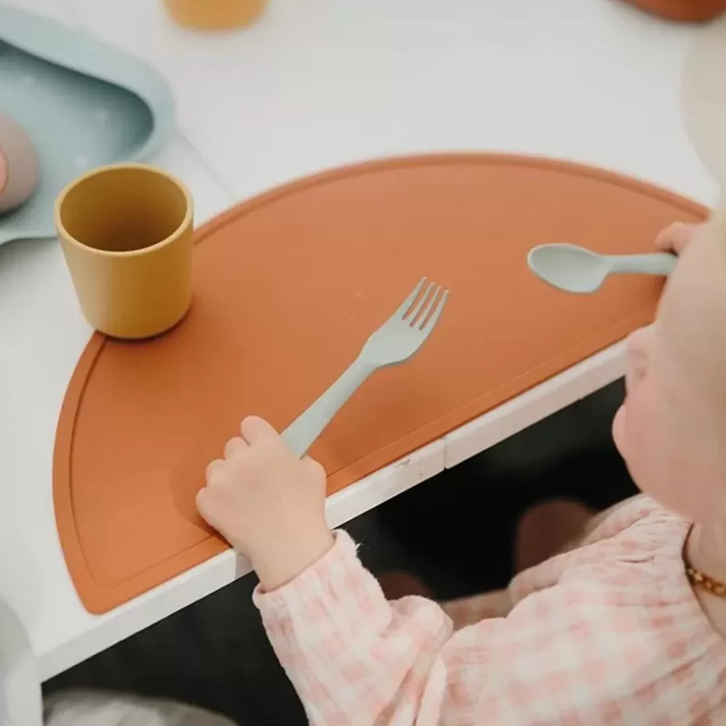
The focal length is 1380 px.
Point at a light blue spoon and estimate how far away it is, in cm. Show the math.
Location: (591, 266)
Edges: (530, 266), (675, 264)
Span in the image = sqrt((675 - 530)**2 + (266 - 264)**2) = 145 px
Real span ~ 8.0 cm
Depth = focal length * real span / span in the image = 1380 * 8.0 / 145 = 76.1 cm
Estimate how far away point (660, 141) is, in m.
0.87
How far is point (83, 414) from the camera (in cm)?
71.1
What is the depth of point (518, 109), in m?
0.88
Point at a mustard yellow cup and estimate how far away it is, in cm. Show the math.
Location: (128, 248)
Edges: (114, 164), (144, 337)
Span in the image = sqrt((144 - 114)**2 + (337 - 164)**2) = 176 px
Real span ~ 9.1 cm
Depth = focal length * real span / span in the image = 1380 * 9.1 / 176 = 71.4 cm
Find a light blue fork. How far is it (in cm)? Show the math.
Location: (371, 360)
Edges: (290, 447), (442, 290)
Span in the image = sqrt((442 - 290)**2 + (447 - 290)**2) = 219 px
Real span ~ 11.5 cm
Depth = focal length * real span / span in the image = 1380 * 11.5 / 219 = 72.5 cm
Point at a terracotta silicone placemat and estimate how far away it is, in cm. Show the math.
Location: (319, 323)
Edges: (54, 493), (642, 184)
Span in the image = sqrt((642 - 54)**2 + (493 - 184)**2) = 664 px
Real span ~ 36.4 cm
Depth = focal length * real span / span in the image = 1380 * 36.4 / 664 = 75.7 cm
